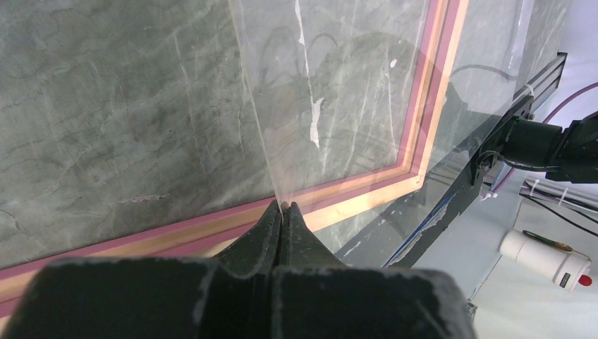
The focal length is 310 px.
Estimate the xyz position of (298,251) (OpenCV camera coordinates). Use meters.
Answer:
(0.000, 0.022, 0.084)

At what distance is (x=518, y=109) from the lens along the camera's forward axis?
461 millimetres

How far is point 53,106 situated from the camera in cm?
10.4

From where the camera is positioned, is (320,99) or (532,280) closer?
(320,99)

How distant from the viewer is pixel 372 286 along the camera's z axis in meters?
0.032

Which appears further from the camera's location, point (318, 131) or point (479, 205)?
point (479, 205)

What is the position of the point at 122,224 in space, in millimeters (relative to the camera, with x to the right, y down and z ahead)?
(-77, 23, 132)

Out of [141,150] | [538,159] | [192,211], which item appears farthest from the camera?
[538,159]

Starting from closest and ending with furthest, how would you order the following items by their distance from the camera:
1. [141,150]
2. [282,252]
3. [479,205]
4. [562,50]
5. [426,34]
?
[282,252], [141,150], [426,34], [479,205], [562,50]

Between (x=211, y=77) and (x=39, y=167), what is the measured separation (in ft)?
0.240

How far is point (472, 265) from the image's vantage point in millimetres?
632

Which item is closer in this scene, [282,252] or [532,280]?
[282,252]

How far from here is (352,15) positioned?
0.596 ft

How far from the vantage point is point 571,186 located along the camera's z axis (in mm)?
675

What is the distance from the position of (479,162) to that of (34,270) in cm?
46.4

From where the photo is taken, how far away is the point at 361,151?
234mm

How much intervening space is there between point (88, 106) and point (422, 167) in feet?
0.946

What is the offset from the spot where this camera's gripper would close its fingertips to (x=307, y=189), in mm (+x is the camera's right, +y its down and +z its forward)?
(13, -5, 60)

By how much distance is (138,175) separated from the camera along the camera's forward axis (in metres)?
0.130

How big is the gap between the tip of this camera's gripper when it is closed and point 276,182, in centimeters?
4.1

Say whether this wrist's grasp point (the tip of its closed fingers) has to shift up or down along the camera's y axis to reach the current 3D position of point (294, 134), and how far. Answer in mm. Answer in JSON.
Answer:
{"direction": "up", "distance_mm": 40}

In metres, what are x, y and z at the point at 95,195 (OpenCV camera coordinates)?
(-0.081, 0.010, 0.121)

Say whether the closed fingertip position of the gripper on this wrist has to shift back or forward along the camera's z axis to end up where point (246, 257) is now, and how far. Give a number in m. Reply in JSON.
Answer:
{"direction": "back", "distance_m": 0.069}

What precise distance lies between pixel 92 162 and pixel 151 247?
4.8 centimetres

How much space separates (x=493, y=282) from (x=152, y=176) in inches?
40.20

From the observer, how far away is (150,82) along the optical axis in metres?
0.121

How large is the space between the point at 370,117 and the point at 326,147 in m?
0.046
